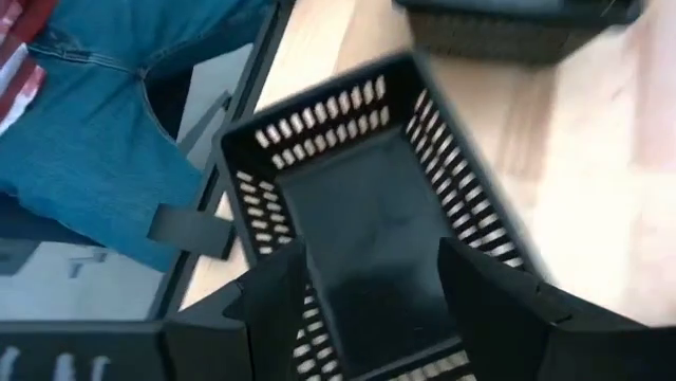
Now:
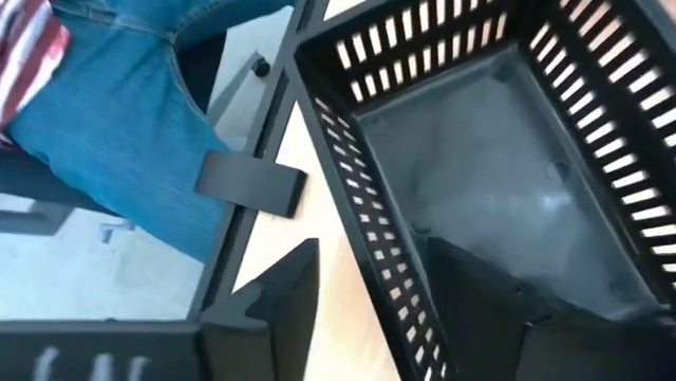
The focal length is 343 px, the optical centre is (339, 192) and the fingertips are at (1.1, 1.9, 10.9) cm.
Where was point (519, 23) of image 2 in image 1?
[401, 112]
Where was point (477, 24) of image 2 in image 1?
[366, 115]
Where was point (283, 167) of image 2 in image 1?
[220, 220]
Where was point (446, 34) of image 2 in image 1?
[343, 122]
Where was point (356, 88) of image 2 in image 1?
[276, 159]
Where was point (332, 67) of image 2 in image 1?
[253, 147]
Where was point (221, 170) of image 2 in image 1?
[170, 221]
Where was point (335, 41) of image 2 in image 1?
[254, 130]
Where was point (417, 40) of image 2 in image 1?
[319, 127]
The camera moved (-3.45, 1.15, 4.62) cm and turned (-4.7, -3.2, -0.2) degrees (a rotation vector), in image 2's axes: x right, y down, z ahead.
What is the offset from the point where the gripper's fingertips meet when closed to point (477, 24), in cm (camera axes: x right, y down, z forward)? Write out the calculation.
Same point in image 1: (366, 115)
Lens distortion: small
Without the rotation = (366, 115) rotated by (4.7, 3.2, 0.2) degrees = (387, 84)
Disparity in x = 387 - 477 = -90 px
Pixels from centre = 387 - 339 = 48 px
Depth = (focal length * move right - pixels from centre * move ahead) / disparity = (343 * (-3.45) - 48 * 4.62) / (-90) = (-1183.35 - 221.76) / (-90) = -1405.11 / (-90) = 15.6 cm
Right of the camera = (x - centre x) * depth / focal length = (477 - 339) * 15.6 / 343 = 6.3 cm
Down from the camera = (y - centre y) * depth / focal length = (24 - 192) * 15.6 / 343 = -7.6 cm
From the fingertips = (right, down, depth) - fingertips = (6.3, -7.6, 15.6) - (1.1, 1.9, 10.9) = (5.2, -9.5, 4.7) cm
Between the fingers? no
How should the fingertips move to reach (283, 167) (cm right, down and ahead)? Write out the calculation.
Same point in image 1: (220, 220)
Lens distortion: small
Without the rotation = (220, 220) rotated by (4.7, 3.2, 0.2) degrees = (241, 191)
Disparity in x = 241 - 283 = -42 px
Pixels from centre = 241 - 339 = -98 px
Depth = (focal length * move right - pixels from centre * move ahead) / disparity = (343 * (-3.45) - (-98) * 4.62) / (-42) = (-1183.35 - (-452.76)) / (-42) = -730.59 / (-42) = 17.4 cm
Right of the camera = (x - centre x) * depth / focal length = (283 - 339) * 17.4 / 343 = -2.8 cm
Down from the camera = (y - centre y) * depth / focal length = (167 - 192) * 17.4 / 343 = -1.3 cm
From the fingertips = (right, down, depth) - fingertips = (-2.8, -1.3, 17.4) - (1.1, 1.9, 10.9) = (-3.9, -3.2, 6.5) cm
Between the fingers? no
